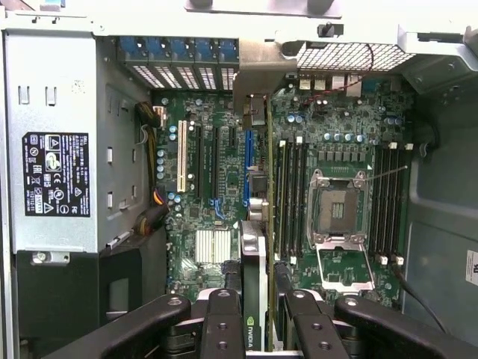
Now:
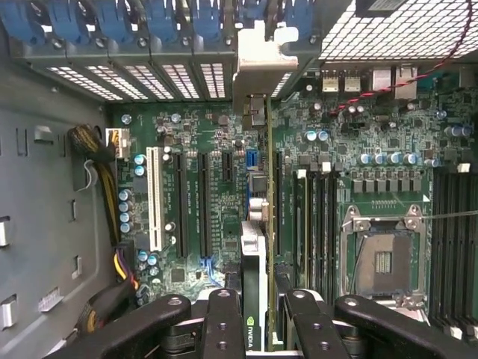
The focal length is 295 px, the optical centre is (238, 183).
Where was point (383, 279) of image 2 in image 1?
[337, 222]
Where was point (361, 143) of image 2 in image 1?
[326, 126]
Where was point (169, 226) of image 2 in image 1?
[190, 175]
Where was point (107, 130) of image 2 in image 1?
[154, 107]
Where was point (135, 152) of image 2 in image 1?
[169, 124]
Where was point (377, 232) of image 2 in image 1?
[334, 189]
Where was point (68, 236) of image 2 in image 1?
[131, 171]
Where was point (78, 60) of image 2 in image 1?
[154, 63]
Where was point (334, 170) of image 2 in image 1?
[304, 142]
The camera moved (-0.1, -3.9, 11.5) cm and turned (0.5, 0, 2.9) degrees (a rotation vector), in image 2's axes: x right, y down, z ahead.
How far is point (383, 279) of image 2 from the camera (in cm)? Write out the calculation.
Match in image 1: (337, 222)
Lens distortion: small
Without the rotation = (337, 222) rotated by (-0.5, 0, -2.9) degrees = (339, 220)
Disparity in y = 220 - 279 = -59 px
Pixels from centre = 220 - 183 = 37 px
Depth = (focal length × move down - pixels from centre × move ahead) / disparity = (295 × (-3.9) - 37 × 11.5) / (-59) = (-1150.5 - 425.5) / (-59) = -1576 / (-59) = 26.7 cm
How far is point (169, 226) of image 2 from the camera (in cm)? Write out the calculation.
Match in image 1: (190, 175)
Lens distortion: small
Without the rotation = (190, 175) rotated by (-0.5, 0, -2.9) degrees = (190, 180)
Disparity in y = 180 - 226 = -46 px
Pixels from centre = 180 - 183 = -3 px
Depth = (focal length × move down - pixels from centre × move ahead) / disparity = (295 × (-3.9) - (-3) × 11.5) / (-46) = (-1150.5 - (-34.5)) / (-46) = -1116 / (-46) = 24.3 cm
